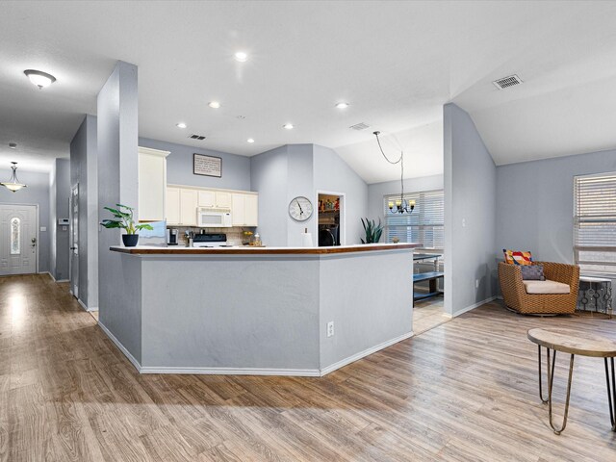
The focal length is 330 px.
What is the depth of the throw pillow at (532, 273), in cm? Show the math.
Edge pixels: (520, 272), (543, 272)
Physical size ≈ 34.0 cm
Size in the image = 543 − 520 = 23 px
Depth = focal length × physical size ÷ size in the image = 330 × 34.0 ÷ 23 = 487.8 cm
